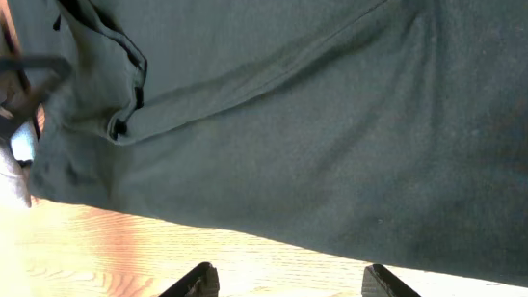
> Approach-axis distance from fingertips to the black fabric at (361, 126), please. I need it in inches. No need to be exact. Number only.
4
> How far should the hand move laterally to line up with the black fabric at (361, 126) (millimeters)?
right by 39
